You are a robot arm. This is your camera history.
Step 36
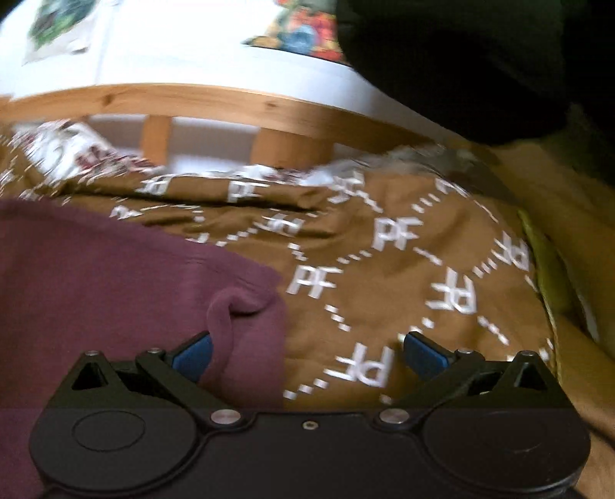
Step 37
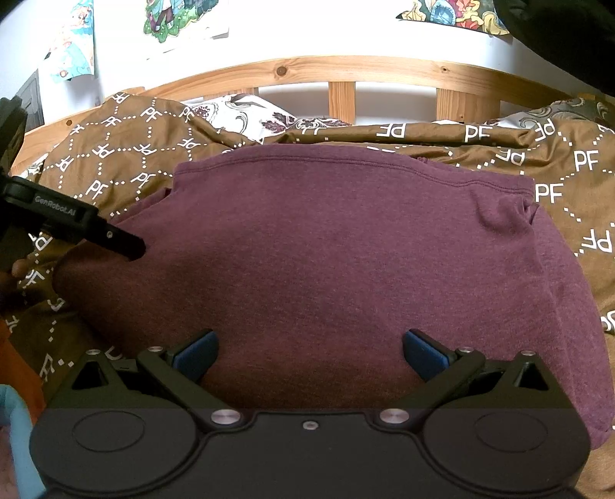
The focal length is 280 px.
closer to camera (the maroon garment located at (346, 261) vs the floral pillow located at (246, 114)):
the maroon garment
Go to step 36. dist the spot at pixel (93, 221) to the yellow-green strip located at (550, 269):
41.6 centimeters
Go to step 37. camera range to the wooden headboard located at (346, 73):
41.9 centimeters
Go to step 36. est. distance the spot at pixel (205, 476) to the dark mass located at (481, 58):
25.1 centimeters
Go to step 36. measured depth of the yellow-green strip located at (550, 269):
19.3 centimeters
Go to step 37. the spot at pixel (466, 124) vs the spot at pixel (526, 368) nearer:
the spot at pixel (526, 368)
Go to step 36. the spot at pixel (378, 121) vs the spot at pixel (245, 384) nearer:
the spot at pixel (245, 384)
